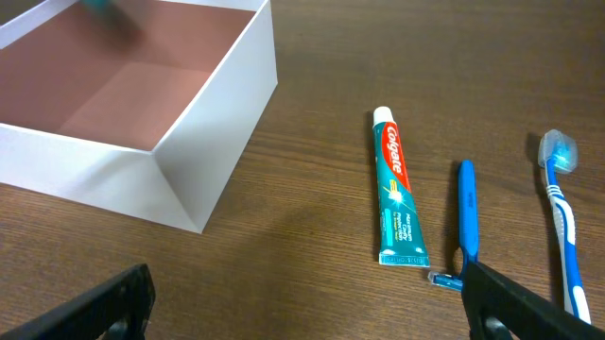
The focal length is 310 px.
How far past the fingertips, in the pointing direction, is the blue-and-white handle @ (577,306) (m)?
0.062
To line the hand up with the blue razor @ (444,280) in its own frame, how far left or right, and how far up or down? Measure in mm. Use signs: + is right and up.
93, -75
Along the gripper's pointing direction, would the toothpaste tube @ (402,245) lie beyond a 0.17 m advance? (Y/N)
N
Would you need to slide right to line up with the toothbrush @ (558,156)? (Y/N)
Y
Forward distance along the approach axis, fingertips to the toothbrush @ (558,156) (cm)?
16.2
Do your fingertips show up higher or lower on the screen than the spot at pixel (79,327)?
higher
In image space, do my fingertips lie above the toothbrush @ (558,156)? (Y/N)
N
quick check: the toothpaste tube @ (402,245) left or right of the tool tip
right
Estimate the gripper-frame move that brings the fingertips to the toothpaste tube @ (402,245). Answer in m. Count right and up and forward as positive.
0.070, -0.064, 0.098
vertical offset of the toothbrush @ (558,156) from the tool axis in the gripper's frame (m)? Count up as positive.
-0.024
